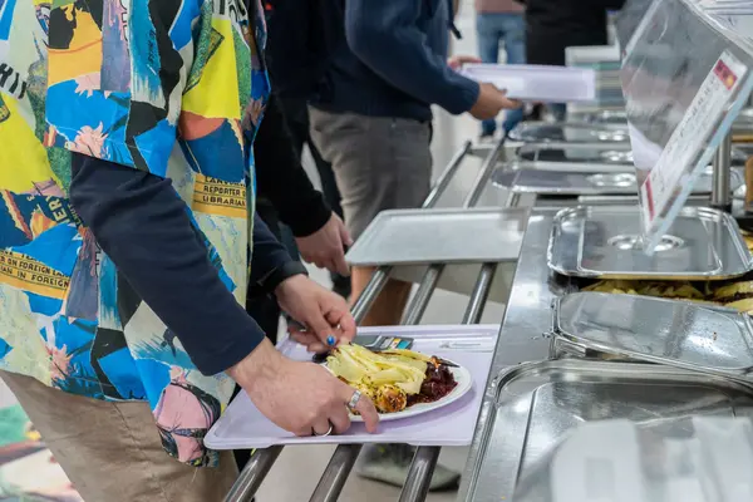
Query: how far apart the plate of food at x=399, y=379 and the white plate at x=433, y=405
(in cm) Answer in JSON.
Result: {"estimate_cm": 10}
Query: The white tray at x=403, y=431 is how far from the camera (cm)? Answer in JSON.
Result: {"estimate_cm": 196}
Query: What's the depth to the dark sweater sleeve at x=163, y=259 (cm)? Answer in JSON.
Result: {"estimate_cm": 187}
